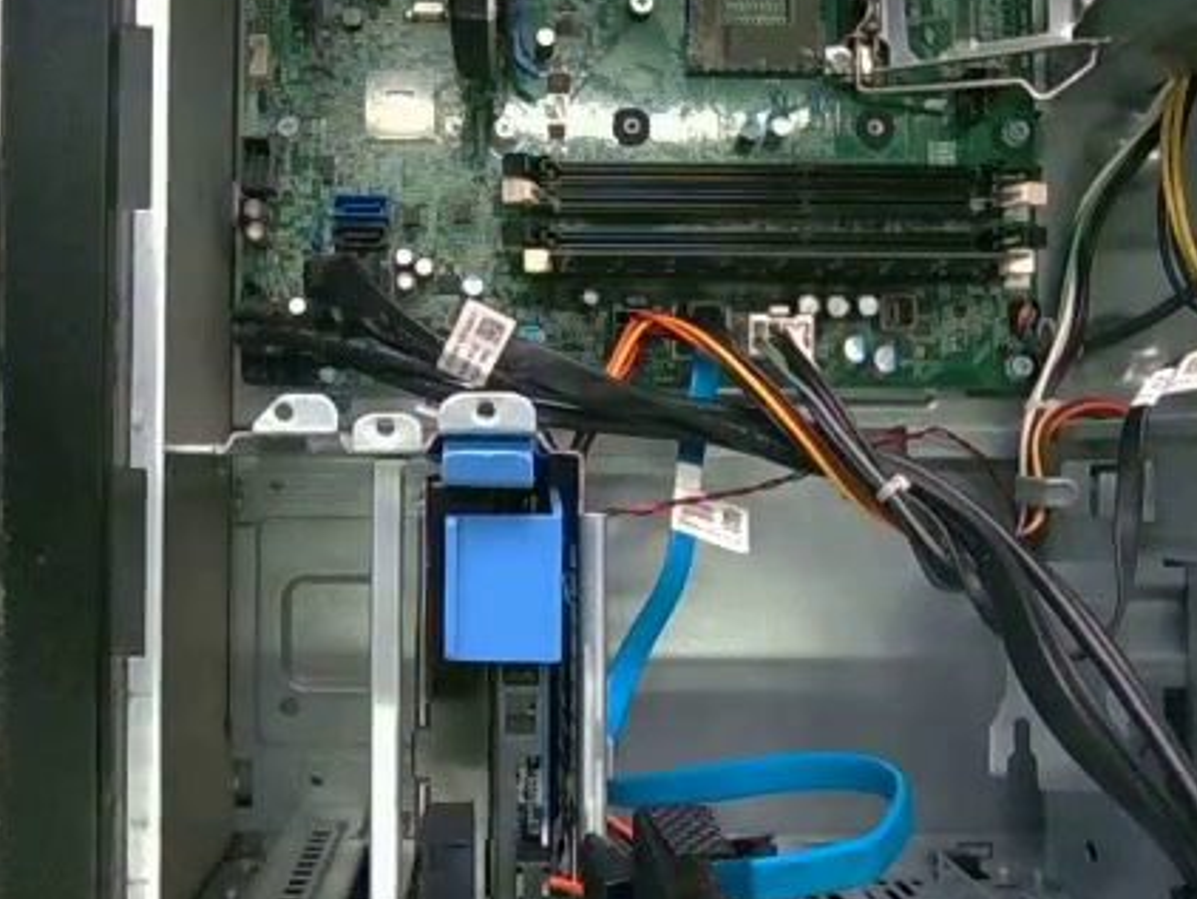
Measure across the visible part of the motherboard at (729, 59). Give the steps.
Real size ≈ 22.6 cm
Edge pixels: (245, 59), (1002, 59)
Size in pixels = 1002 − 245 = 757 px
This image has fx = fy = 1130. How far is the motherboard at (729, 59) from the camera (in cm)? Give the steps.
Distance from the camera = focal length × real size / size in pixels = 1130 × 22.6 / 757 = 33.7 cm
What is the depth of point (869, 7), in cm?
34.0
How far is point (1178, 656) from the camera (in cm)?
34.6
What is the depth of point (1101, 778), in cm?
23.4
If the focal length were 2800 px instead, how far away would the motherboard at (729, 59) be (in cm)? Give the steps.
Distance from the camera = focal length × real size / size in pixels = 2800 × 22.6 / 757 = 83.6 cm
